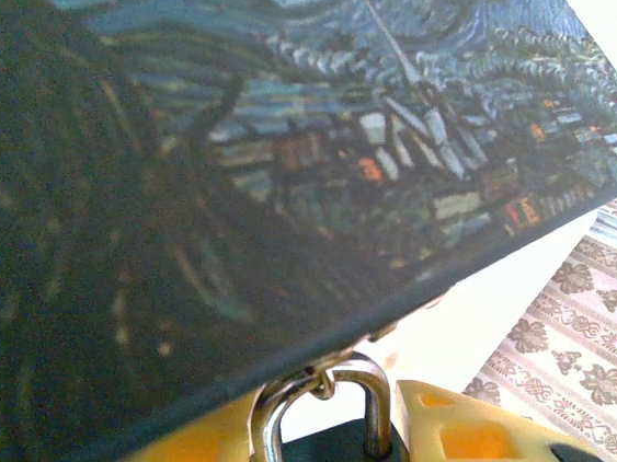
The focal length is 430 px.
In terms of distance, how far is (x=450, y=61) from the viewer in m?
0.08

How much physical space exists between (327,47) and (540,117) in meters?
0.04

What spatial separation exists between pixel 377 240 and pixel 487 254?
20 millimetres

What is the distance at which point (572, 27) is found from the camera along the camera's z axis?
0.296ft

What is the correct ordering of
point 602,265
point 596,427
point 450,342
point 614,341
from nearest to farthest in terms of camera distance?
1. point 450,342
2. point 596,427
3. point 614,341
4. point 602,265

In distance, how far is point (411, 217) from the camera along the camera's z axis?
0.07 meters

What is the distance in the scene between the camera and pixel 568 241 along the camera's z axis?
2.312 ft

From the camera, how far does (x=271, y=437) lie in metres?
0.08

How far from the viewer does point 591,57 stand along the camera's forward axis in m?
0.09

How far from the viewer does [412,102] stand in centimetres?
7.8

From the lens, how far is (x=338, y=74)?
7.6cm

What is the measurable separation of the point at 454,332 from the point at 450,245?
0.50m

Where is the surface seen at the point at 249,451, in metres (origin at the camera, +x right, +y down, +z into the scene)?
(-0.010, 0.037, 0.070)

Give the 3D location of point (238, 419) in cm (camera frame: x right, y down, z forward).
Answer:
(-1.2, 3.2, 7.2)

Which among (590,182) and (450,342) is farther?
(450,342)

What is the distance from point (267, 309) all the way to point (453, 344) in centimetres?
54.4

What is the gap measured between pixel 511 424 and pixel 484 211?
1.40 inches

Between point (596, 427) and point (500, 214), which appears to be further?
point (596, 427)

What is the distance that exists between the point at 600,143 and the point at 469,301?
0.46 metres

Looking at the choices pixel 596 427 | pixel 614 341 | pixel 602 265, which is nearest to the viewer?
pixel 596 427

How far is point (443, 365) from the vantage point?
56.5 centimetres

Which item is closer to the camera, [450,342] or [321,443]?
[321,443]

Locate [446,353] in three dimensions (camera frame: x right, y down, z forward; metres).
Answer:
(0.180, 0.159, 0.546)
